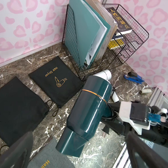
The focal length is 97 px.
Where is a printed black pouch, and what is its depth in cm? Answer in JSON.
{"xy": [58, 82], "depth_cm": 55.5}
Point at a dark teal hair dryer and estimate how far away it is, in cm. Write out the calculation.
Location: (90, 109)
Endpoints: (72, 107), (100, 120)
Size in pixels = √((100 - 72)² + (120 - 107)²) = 31 px
Real size ≈ 6.2 cm
Distance = focal length × real size / size in pixels = 97 × 6.2 / 31 = 19.4 cm
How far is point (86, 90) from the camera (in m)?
0.214
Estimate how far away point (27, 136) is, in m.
0.082
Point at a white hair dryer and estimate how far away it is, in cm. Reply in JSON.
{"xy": [105, 72], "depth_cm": 60.0}
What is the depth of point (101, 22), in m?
0.392
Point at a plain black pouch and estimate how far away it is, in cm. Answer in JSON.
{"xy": [8, 109], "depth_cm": 42.2}
